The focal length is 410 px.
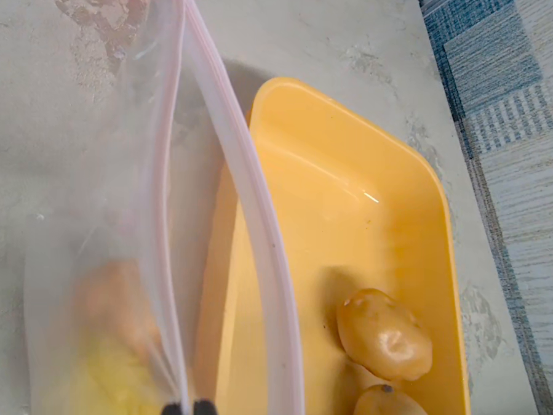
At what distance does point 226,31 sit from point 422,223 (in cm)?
28.3

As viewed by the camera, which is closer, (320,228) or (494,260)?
(320,228)

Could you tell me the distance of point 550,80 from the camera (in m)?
0.684

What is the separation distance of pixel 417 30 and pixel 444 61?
90 millimetres

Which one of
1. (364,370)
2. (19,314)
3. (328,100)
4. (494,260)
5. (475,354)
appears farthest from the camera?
(494,260)

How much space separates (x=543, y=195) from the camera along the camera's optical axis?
68.0cm

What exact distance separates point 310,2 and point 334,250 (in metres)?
0.324

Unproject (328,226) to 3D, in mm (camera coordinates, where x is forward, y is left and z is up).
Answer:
(451, -48, -18)

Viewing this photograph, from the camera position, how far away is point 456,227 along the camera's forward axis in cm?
63.7

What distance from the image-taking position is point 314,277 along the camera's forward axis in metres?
0.416

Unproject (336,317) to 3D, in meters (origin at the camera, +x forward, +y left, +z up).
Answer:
(0.420, -0.052, -0.098)

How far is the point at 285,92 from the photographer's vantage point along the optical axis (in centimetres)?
37.0

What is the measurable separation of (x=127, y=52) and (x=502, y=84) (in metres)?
0.611

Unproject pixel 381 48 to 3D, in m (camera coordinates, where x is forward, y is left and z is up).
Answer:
(0.655, -0.146, 0.223)

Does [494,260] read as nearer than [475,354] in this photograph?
No

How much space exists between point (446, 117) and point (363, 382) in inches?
17.36

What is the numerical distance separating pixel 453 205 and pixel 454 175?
50 mm

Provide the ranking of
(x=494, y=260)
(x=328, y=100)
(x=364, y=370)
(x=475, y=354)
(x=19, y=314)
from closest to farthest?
(x=19, y=314)
(x=328, y=100)
(x=364, y=370)
(x=475, y=354)
(x=494, y=260)

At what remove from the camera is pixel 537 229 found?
682mm

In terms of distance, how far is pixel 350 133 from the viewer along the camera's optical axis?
0.427 meters

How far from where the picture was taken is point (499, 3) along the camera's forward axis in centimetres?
73.6

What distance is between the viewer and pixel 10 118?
10.56 inches
